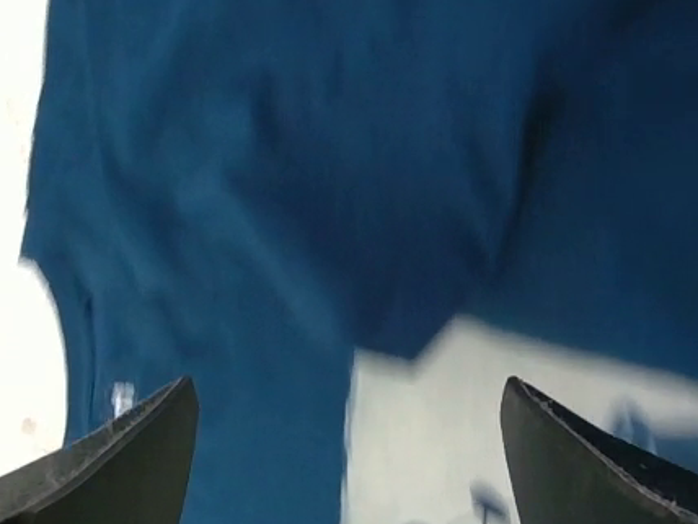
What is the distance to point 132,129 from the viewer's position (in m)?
0.250

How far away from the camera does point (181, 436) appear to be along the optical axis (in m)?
0.132

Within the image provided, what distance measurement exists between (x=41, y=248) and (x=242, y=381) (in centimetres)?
11.9

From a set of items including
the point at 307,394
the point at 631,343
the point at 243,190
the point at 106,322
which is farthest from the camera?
the point at 106,322

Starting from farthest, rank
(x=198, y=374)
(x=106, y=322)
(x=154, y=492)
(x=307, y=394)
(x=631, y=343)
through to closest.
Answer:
(x=106, y=322) → (x=198, y=374) → (x=307, y=394) → (x=631, y=343) → (x=154, y=492)

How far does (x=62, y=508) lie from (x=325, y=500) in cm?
18.9

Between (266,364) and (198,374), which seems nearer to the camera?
(266,364)

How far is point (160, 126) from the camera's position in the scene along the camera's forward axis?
0.242 metres

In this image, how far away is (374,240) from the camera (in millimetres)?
205

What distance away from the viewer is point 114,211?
269mm

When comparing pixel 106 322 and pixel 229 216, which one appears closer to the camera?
pixel 229 216

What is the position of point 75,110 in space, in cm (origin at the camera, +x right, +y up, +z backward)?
(-11.3, 6.2, -26.8)

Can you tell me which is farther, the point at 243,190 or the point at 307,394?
the point at 307,394

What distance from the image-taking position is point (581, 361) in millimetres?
189

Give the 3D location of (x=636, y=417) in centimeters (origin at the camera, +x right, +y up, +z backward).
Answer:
(8.5, -4.6, -18.4)

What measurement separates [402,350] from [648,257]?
0.269ft

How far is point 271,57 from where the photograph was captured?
21.3 centimetres

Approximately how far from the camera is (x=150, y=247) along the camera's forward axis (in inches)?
10.33

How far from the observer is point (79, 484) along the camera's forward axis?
0.280 feet

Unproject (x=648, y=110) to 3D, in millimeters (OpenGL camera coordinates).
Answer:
(77, 39, -165)

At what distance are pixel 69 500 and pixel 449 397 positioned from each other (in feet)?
0.498

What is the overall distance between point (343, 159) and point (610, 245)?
0.085m

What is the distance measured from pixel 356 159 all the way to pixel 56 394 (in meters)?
0.232
